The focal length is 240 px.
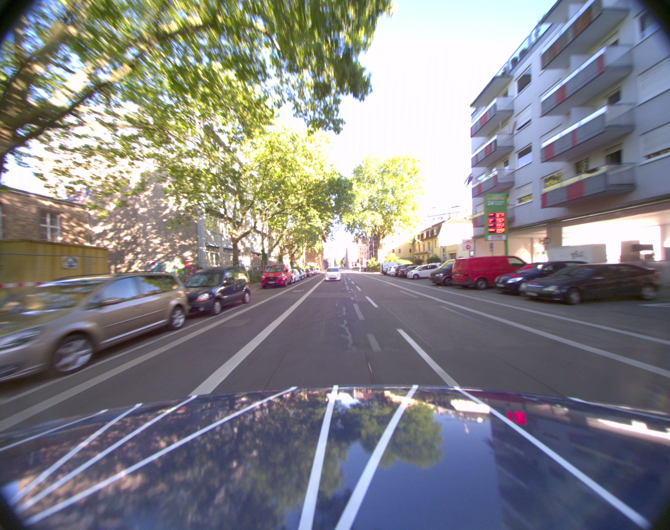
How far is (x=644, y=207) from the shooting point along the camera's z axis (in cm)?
1081

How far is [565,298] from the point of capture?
27.1ft

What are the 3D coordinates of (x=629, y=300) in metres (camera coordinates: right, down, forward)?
(11.26, 1.25, 9.02)

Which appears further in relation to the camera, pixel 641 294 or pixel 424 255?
pixel 424 255

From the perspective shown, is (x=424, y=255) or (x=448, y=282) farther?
(x=424, y=255)

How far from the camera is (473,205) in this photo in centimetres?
2437

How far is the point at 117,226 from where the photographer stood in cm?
2296

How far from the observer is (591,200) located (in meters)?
12.8

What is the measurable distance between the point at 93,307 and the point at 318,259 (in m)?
67.9

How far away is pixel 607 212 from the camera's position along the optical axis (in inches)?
468

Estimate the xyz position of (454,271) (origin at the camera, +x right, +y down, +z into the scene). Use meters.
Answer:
(7.47, 0.27, 14.91)

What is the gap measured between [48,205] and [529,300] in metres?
34.1

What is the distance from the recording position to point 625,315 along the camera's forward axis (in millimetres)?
7007

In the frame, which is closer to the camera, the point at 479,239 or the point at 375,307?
the point at 375,307

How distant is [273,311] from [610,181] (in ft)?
58.9

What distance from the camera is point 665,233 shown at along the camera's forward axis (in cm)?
1645

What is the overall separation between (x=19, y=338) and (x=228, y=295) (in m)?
5.90

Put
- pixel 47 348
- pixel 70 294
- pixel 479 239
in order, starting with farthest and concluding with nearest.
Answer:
pixel 479 239, pixel 70 294, pixel 47 348

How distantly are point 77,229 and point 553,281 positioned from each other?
114 ft

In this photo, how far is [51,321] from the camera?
3807 mm

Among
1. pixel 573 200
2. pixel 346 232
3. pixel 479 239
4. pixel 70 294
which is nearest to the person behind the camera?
pixel 70 294

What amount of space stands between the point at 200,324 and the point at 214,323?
42 centimetres

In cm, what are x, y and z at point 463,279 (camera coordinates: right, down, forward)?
(750, 72, 1389)
